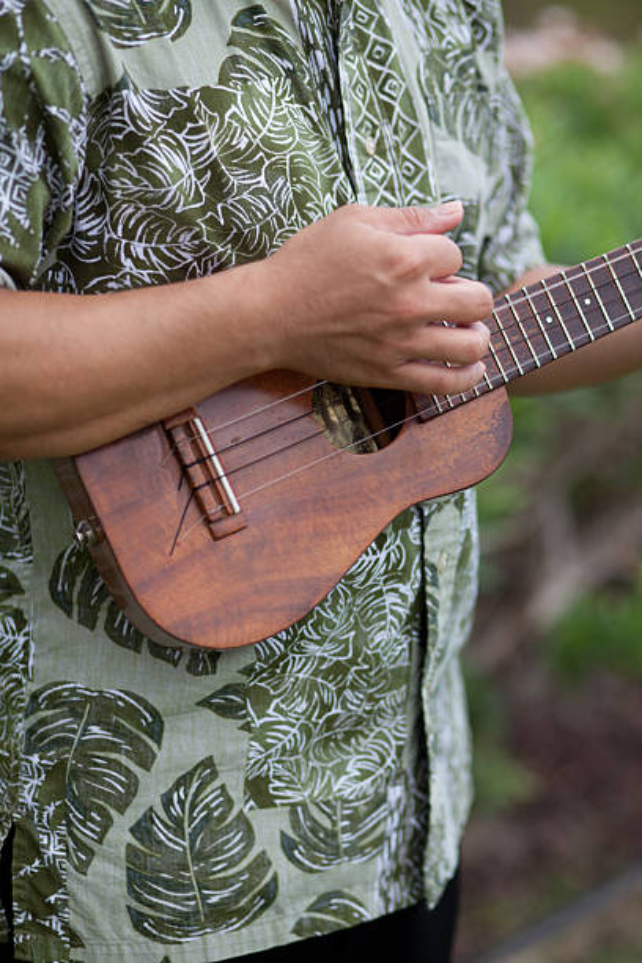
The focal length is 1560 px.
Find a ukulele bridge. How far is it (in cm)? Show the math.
Pixel: (205, 474)
Edges: (178, 414), (232, 534)
Size in pixels = sqrt((232 - 178)**2 + (534 - 414)**2) = 132 px
Real size ~ 7.1 cm
Depth = focal length * real size / size in pixels = 1560 * 7.1 / 132 = 83.9 cm
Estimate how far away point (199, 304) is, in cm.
80.4
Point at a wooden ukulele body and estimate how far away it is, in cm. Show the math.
Pixel: (274, 507)
Edges: (95, 557), (510, 431)
Size in pixels = sqrt((510 - 95)**2 + (557 - 431)**2) = 434 px
Real size ~ 23.9 cm
Depth = focal length * real size / size in pixels = 1560 * 23.9 / 434 = 85.9 cm
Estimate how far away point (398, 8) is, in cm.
91.0
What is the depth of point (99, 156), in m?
0.80
